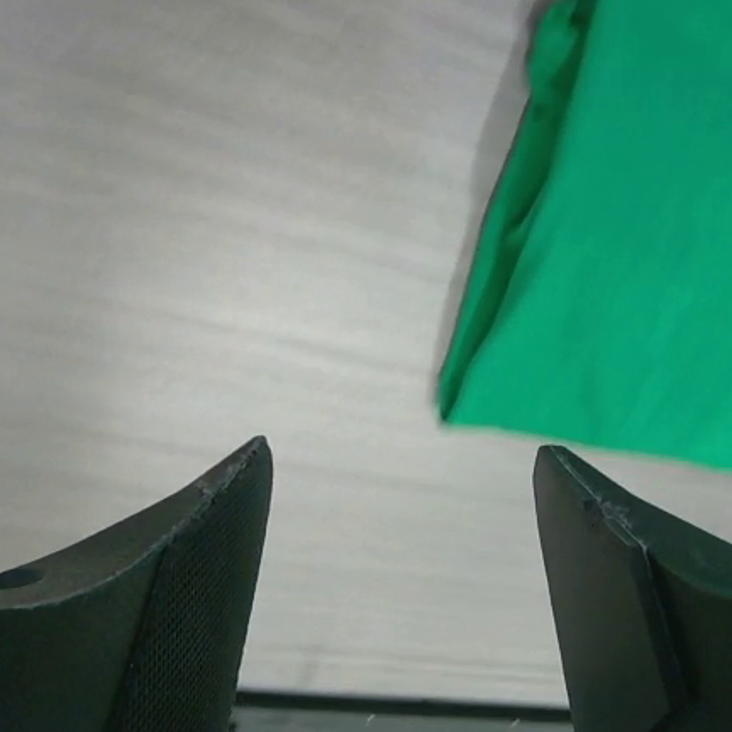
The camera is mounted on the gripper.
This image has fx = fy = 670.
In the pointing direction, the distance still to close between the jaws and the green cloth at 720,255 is 15.0 cm.
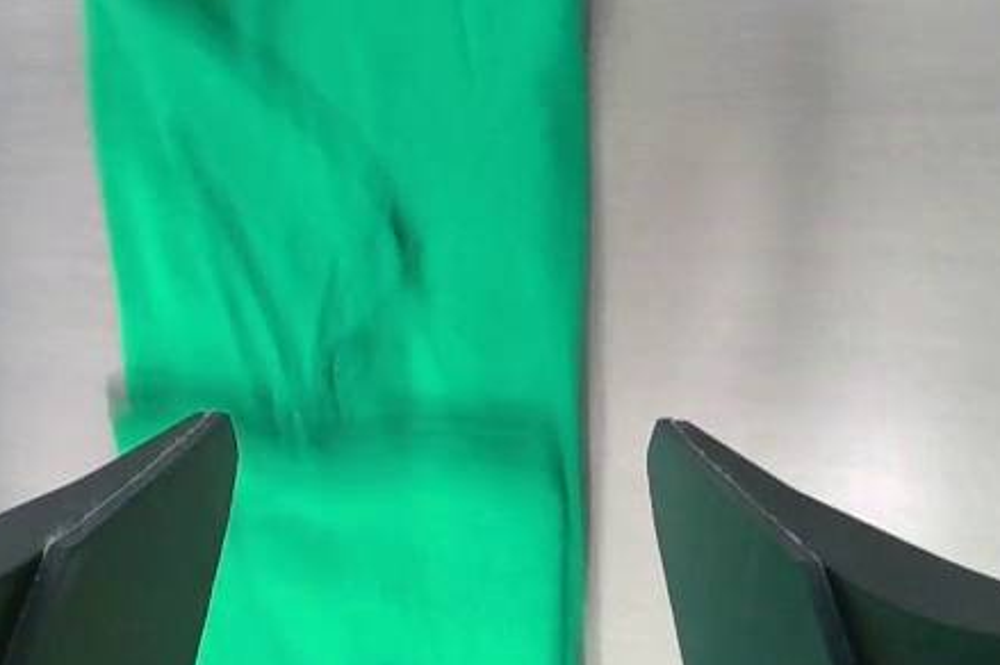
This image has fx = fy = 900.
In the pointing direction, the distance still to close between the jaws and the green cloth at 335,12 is 19.5 cm.
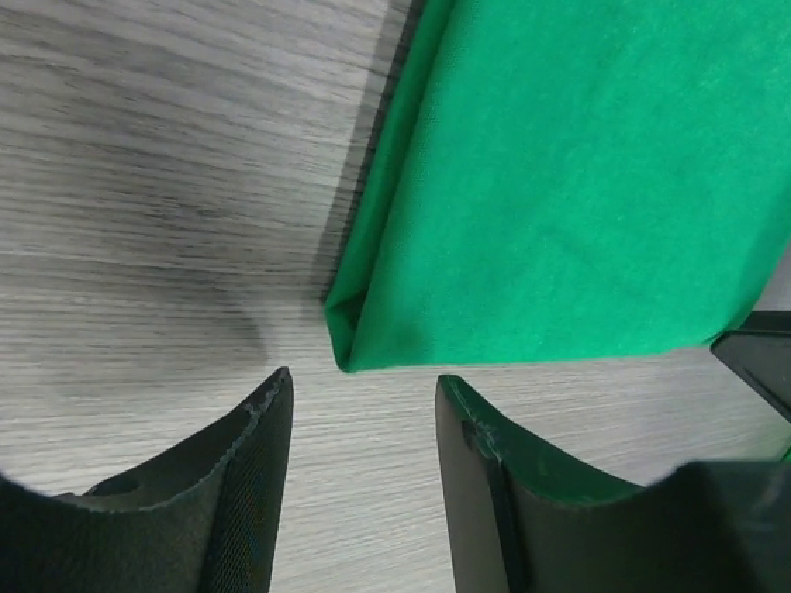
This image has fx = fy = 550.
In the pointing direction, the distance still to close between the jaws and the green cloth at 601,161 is 6.0 cm.
